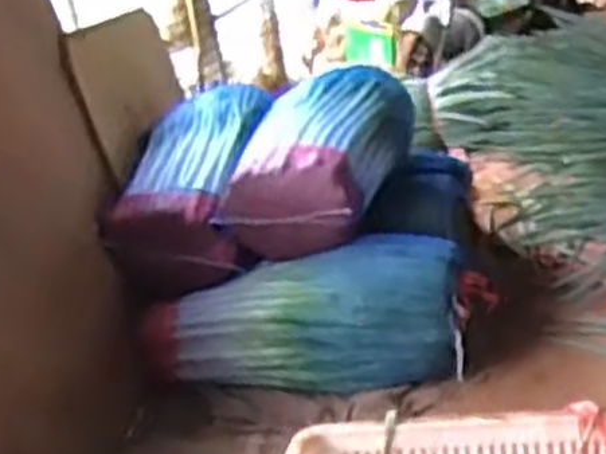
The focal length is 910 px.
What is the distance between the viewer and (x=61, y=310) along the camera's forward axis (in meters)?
1.663

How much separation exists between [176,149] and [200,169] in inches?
3.62

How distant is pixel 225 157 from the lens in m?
1.858

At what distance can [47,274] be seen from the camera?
1.650 metres

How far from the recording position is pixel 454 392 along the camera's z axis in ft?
5.247

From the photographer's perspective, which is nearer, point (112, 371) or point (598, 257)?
point (112, 371)

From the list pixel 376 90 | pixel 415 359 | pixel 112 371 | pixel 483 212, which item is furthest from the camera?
pixel 483 212

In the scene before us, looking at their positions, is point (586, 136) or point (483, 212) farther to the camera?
point (483, 212)

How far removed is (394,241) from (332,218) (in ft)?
0.437

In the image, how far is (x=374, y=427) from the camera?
1.083 metres

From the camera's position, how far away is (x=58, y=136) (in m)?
1.770

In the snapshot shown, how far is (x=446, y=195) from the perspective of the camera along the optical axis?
6.093 feet

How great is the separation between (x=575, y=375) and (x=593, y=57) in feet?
1.988

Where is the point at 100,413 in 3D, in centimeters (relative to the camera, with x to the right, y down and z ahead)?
(-35.8, 33.1, 164.9)

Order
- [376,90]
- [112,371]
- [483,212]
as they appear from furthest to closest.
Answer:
[483,212] → [376,90] → [112,371]

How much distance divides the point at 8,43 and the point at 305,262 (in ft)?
2.130

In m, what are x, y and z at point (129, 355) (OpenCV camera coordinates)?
(-0.322, 0.241, 1.738)

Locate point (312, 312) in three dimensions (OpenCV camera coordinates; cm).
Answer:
(1.8, 15.5, 164.6)

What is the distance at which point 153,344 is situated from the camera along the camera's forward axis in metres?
1.730

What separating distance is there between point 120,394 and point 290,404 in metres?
0.316

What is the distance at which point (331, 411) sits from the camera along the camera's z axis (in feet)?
5.453

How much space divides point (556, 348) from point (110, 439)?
83.0 centimetres

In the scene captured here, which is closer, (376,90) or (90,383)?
(90,383)
